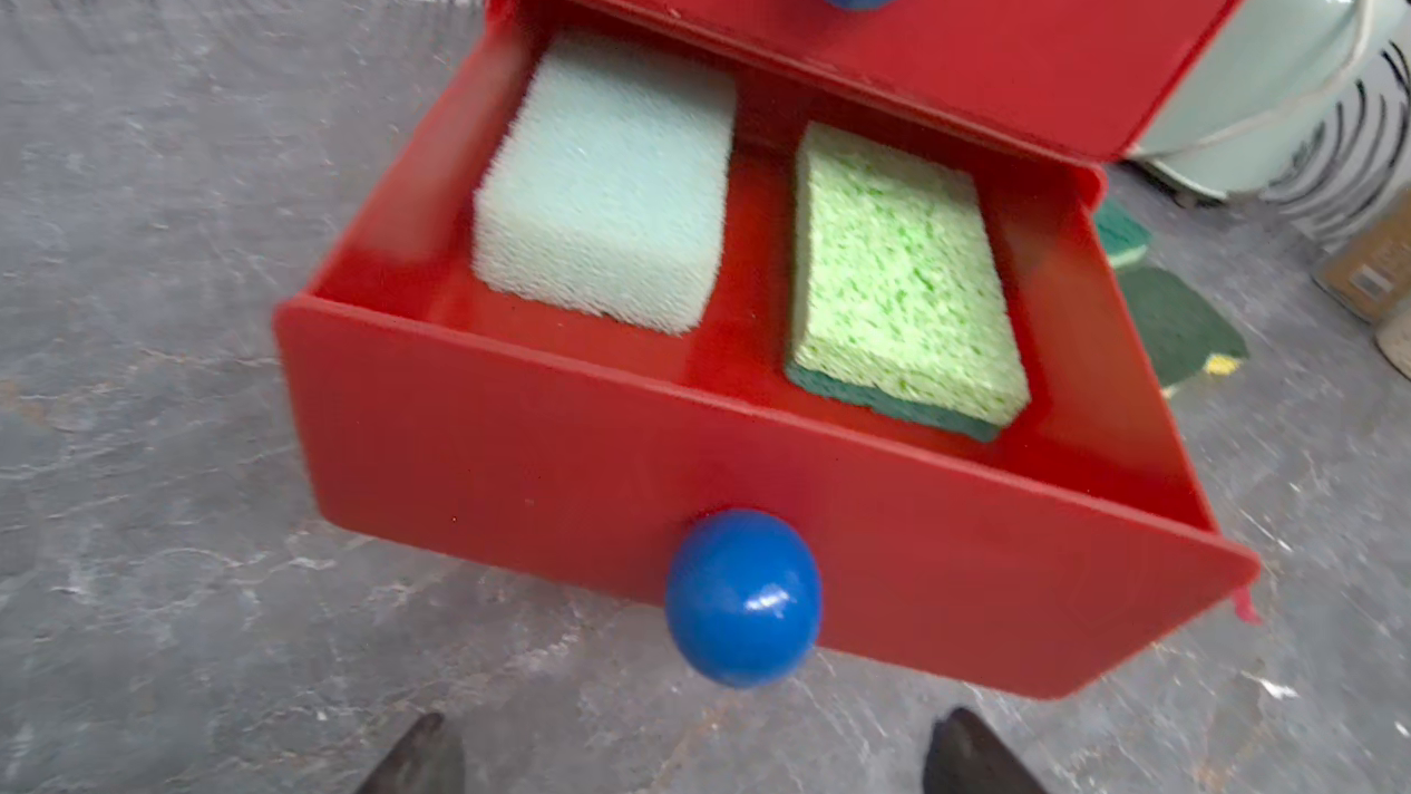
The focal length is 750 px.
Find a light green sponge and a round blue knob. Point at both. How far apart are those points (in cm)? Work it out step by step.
Light green sponge: at (903, 346), depth ≈ 22.2 cm
Round blue knob: at (747, 569), depth ≈ 13.4 cm
Difference across the image ≈ 6.3 cm
Depth difference = 22.2 - 13.4 = 8.8 cm
Total distance = √(difference across the image² + depth difference²) = √(6.3² + 8.8²) = 10.8 cm
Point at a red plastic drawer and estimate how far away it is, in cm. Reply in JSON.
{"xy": [516, 434], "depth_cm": 14.0}
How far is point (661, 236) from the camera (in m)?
0.218
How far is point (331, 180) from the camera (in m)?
0.357
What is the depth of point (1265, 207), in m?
0.636
